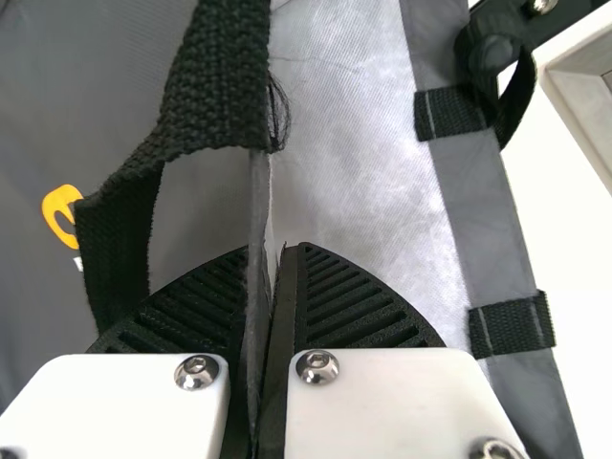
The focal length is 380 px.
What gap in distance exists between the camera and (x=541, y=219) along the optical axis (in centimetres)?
36.2

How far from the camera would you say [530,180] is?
36.1cm

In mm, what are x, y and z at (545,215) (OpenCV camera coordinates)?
(232, -13, 362)

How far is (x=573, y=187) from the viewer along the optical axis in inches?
13.91

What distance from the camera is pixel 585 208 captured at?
352 mm

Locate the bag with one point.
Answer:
[43, 277]

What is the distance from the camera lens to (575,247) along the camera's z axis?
1.150 feet

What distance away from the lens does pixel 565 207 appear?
0.356 m

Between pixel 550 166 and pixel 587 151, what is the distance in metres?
0.032

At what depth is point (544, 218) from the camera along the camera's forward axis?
36.2 centimetres

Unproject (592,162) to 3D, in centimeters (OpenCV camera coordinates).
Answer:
(26.6, -6.2, 34.6)

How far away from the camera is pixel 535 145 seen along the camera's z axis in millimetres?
354
